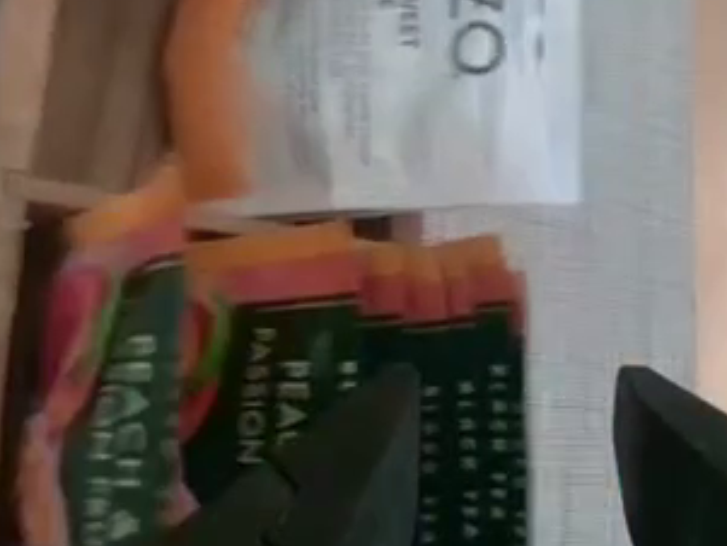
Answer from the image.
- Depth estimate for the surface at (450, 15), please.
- 0.151 metres
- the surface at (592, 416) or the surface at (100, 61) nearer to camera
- the surface at (100, 61)
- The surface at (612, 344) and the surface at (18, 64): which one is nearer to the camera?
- the surface at (18, 64)
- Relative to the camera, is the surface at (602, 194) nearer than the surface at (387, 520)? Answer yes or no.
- no
